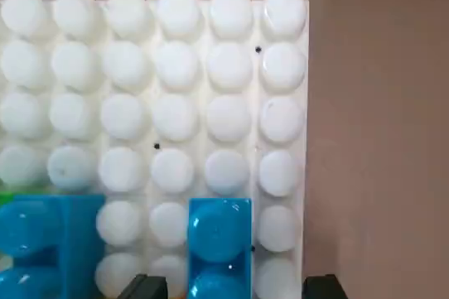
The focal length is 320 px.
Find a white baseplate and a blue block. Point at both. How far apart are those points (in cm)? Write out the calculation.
White baseplate: pixel (280, 103), depth ~ 18.4 cm
Blue block: pixel (218, 286), depth ~ 14.0 cm
Gap across the image ~ 9.6 cm
Depth gap = 18.4 - 14.0 = 4.4 cm
Total distance = sqrt(gap across the image**2 + depth gap**2) = sqrt(9.6**2 + 4.4**2) = 10.6 cm
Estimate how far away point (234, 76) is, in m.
0.187
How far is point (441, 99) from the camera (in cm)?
21.8
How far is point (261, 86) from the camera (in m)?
0.194
